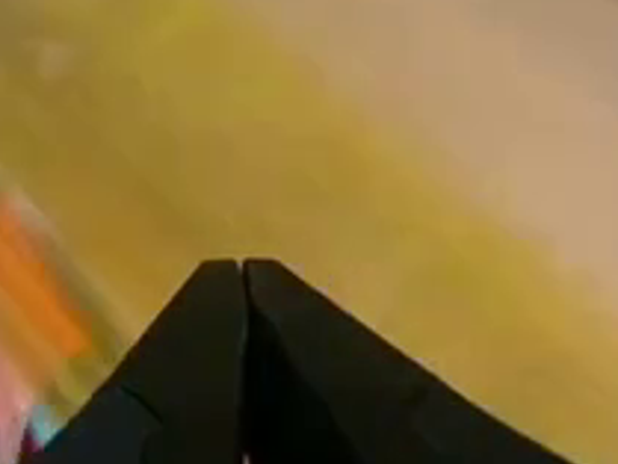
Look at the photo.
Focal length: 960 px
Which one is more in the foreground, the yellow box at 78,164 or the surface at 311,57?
The nearer one is the surface at 311,57.

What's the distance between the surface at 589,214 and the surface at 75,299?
Best guess: 15cm.

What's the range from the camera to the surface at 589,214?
I'd say 17cm.

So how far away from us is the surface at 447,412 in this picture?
Approximately 7cm.

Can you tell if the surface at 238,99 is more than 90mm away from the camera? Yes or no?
yes

